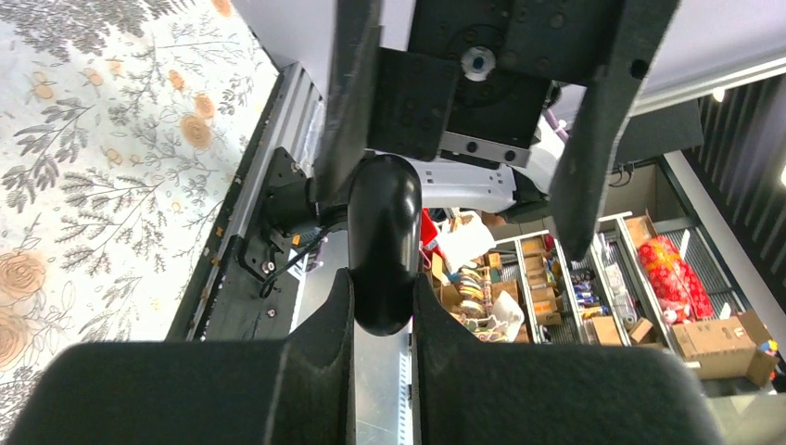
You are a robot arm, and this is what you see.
[request] Tool tip moves 400 millimetres along its heading. Still short of the floral table cover at column 140, row 76 afterwards? True or false?
[reply] false
[request] how far left-right is the floral table cover at column 140, row 76 relative to the hand
[reply] Probably 242 millimetres left.
